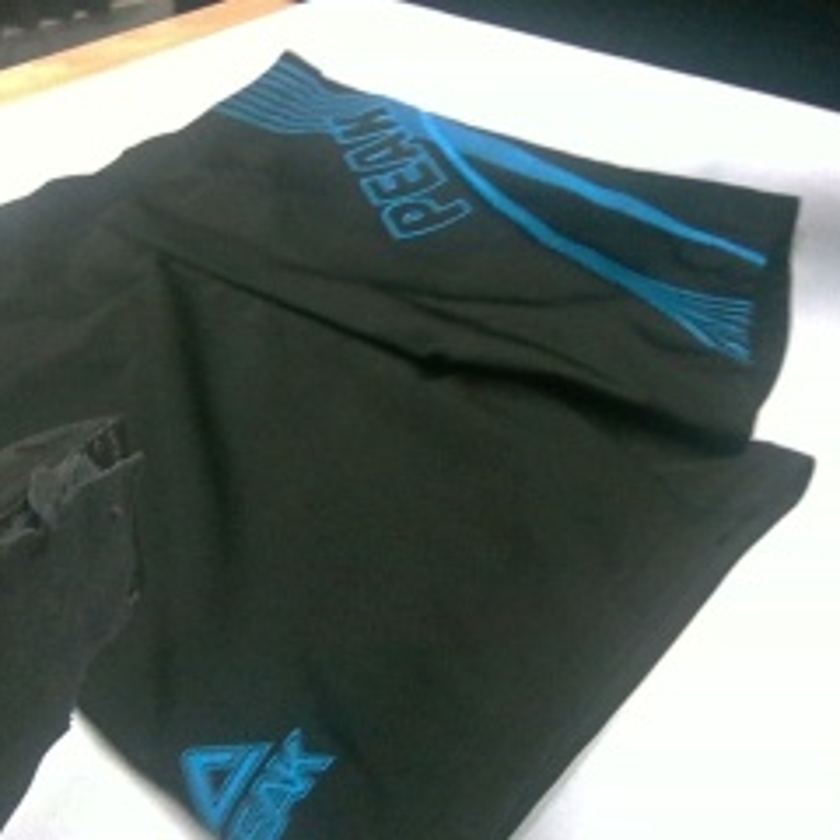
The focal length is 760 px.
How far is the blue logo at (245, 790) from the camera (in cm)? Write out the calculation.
True size ~ 2.8 cm
Edge pixels: (192, 800), (316, 778)
Size in pixels = sqrt((316 - 192)**2 + (800 - 778)**2) = 126 px
Distance = focal length * true size / size in pixels = 760 * 2.8 / 126 = 16.9 cm
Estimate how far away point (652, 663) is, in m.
0.21
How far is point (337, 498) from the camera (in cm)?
24.0
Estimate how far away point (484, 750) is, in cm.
18.8
